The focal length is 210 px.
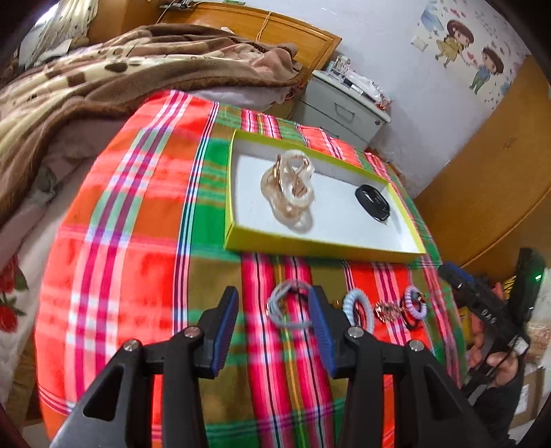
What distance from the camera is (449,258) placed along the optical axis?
0.75 m

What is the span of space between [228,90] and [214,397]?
0.60 meters

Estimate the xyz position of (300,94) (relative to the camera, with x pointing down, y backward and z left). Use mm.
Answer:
(-656, -815, -128)

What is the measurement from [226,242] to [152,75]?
0.43 m

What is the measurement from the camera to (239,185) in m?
0.23

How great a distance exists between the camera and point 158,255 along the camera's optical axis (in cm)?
14.7

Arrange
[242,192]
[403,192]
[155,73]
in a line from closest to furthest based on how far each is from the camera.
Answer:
[242,192]
[155,73]
[403,192]

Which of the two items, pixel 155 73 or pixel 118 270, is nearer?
pixel 118 270

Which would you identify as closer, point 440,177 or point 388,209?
point 388,209

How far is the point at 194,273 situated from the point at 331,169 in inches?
9.78

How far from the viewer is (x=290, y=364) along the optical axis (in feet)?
0.47

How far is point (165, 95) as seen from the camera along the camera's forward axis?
10.54 inches

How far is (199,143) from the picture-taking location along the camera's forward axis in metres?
0.24

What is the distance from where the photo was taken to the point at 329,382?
0.14m

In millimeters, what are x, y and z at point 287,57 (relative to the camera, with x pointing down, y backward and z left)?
(-770, -666, -64)

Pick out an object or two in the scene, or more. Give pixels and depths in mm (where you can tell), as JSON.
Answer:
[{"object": "shallow box", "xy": [323, 246], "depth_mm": 187}, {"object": "black band", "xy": [374, 202]}, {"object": "pale blue spiral hair tie", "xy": [358, 308]}, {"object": "plaid cloth", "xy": [137, 241], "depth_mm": 145}, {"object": "grey hair tie", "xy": [287, 306]}, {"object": "lilac spiral hair tie", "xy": [415, 305]}]

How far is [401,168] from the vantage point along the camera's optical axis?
1.25 metres

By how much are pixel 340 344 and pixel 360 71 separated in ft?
4.90
